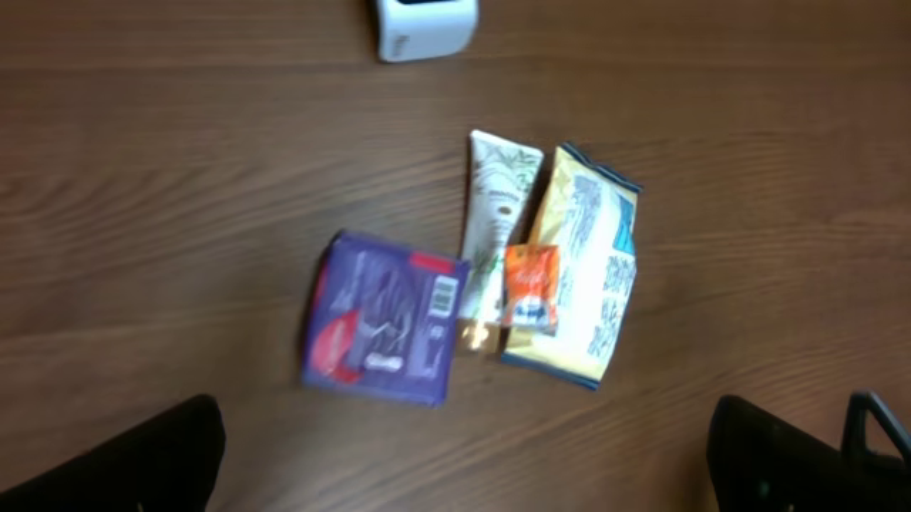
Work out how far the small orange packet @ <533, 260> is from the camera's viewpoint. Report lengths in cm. 41.6 cm
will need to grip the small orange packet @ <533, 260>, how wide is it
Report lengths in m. 0.042 m
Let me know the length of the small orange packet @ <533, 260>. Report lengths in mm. 76 mm
